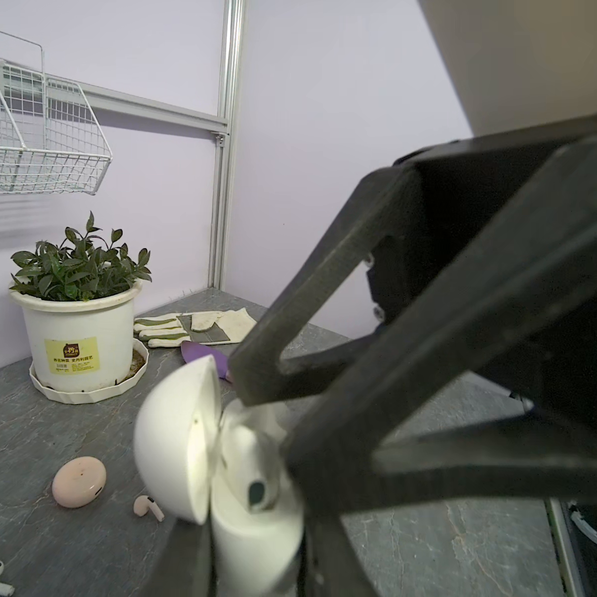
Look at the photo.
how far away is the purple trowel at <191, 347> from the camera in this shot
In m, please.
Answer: Roughly 0.600 metres
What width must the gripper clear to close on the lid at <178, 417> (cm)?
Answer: Roughly 1.8 centimetres
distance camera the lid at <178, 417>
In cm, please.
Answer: Roughly 7.4 centimetres
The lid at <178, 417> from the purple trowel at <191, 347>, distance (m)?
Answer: Roughly 0.537 metres
